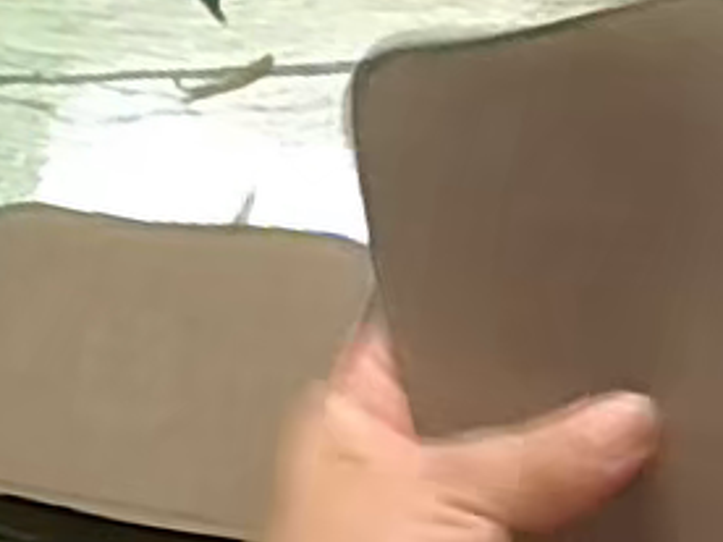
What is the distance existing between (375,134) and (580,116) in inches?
1.75

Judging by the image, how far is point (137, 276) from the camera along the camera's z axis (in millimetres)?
449

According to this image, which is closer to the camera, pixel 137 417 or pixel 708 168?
pixel 708 168

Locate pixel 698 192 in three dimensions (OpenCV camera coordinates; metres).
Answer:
(0.069, -0.016, 0.325)

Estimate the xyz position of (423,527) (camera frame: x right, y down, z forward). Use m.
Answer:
(0.012, 0.048, 0.297)

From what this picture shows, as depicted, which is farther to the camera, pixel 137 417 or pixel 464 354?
pixel 137 417

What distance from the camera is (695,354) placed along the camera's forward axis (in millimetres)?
327

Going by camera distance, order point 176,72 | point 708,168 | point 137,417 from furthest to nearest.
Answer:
point 176,72
point 137,417
point 708,168

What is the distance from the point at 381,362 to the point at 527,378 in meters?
0.033

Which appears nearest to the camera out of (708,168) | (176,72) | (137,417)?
(708,168)

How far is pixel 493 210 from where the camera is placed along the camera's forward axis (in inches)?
13.31

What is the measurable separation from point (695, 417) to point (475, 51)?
0.090 meters

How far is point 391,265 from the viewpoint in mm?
345

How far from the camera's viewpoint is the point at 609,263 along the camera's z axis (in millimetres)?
332

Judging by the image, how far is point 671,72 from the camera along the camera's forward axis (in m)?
0.325

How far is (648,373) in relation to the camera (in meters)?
0.331

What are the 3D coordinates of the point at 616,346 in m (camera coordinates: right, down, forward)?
(0.054, 0.016, 0.333)

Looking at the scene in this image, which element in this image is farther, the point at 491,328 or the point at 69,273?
the point at 69,273

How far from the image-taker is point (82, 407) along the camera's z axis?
436 millimetres

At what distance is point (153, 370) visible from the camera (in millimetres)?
437

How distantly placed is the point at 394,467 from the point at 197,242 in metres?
0.156

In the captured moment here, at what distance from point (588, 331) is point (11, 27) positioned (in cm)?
30.6

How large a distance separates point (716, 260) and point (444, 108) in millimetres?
66
